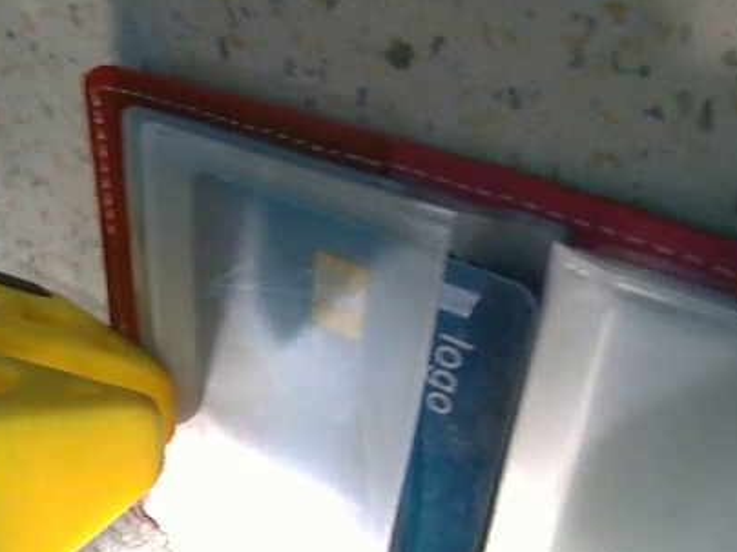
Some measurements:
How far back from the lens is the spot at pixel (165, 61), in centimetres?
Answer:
11.5
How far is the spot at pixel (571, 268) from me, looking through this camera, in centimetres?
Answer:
7.6
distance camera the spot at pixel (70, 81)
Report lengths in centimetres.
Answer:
13.3
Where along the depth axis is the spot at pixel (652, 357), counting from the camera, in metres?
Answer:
0.072
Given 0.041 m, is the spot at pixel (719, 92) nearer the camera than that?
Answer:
No.
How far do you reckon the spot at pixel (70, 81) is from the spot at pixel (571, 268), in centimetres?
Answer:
10.2
